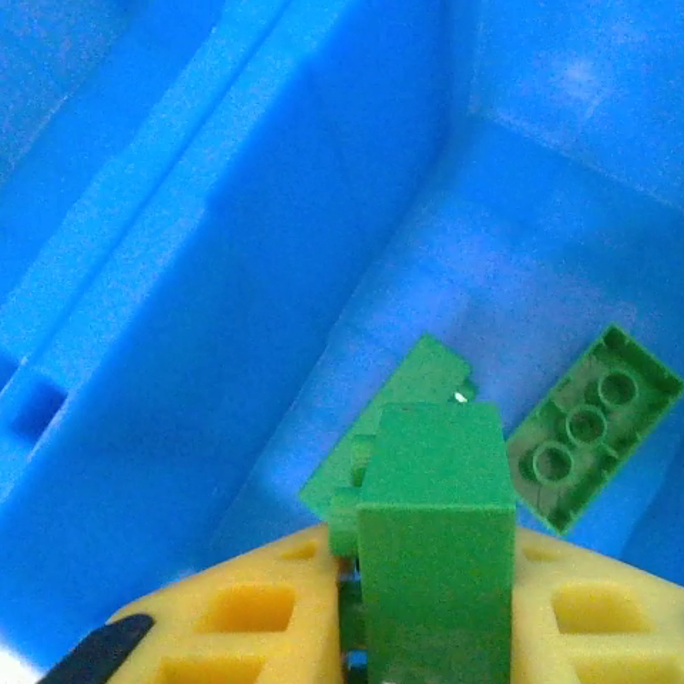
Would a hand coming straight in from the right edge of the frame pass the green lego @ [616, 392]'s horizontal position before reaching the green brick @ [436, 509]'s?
Yes.
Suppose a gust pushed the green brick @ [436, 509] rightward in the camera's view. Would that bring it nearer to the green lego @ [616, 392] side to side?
Yes.
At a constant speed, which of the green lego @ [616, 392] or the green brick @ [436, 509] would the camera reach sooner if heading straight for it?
The green brick.
